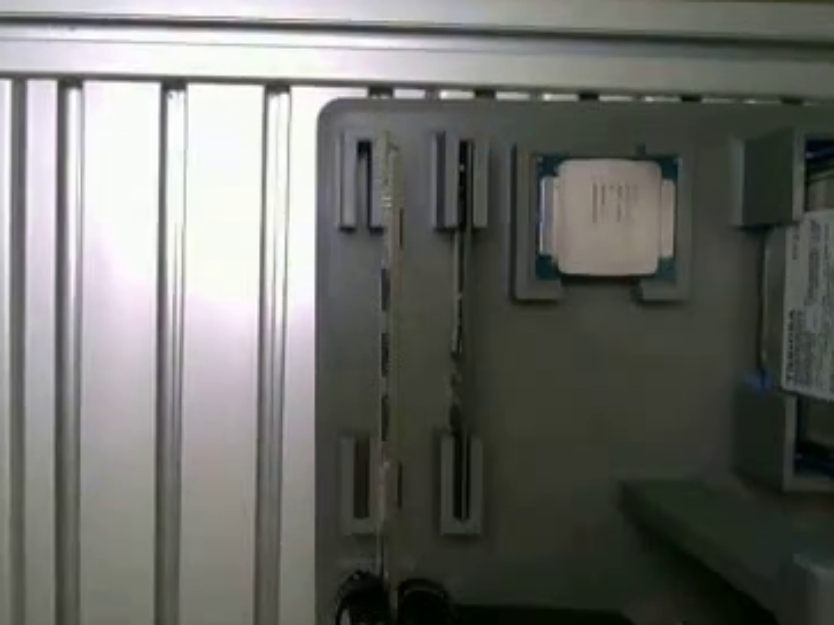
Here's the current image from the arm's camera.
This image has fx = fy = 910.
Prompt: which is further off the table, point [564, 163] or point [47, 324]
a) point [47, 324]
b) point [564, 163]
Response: b

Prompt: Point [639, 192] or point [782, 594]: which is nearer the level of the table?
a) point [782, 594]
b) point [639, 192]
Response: b

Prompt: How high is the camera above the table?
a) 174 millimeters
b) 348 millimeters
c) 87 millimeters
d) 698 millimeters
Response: b

